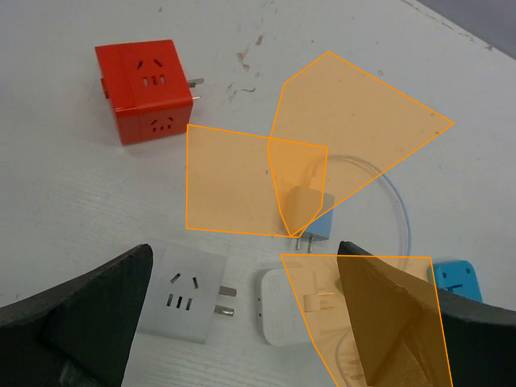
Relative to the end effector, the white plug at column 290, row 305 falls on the right.
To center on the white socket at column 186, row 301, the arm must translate left.
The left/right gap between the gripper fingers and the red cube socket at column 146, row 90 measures 7.8 cm left.
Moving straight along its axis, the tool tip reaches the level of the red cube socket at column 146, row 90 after 13.3 cm.
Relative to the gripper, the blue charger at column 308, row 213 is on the right.
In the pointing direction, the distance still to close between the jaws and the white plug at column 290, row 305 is 3.0 cm.
